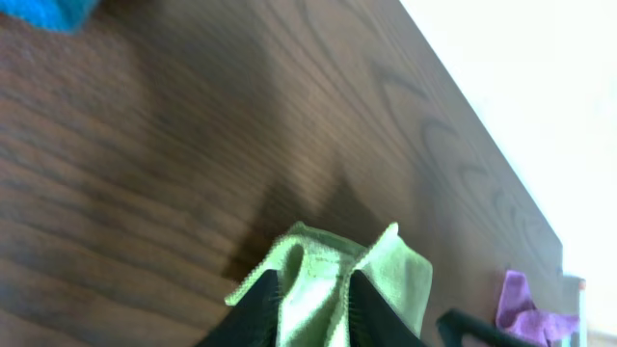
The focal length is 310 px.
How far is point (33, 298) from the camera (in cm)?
12.2
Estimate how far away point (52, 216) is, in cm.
12.7
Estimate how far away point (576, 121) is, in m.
0.438
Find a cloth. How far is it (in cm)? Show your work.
Pixel: (541, 327)
Edge pixels: (501, 296), (575, 331)
Size in pixels = sqrt((575 - 501)**2 + (331 - 296)**2) = 82 px
Real size ~ 12.9 cm
Distance = focal length * real size / size in pixels = 310 * 12.9 / 82 = 48.8 cm
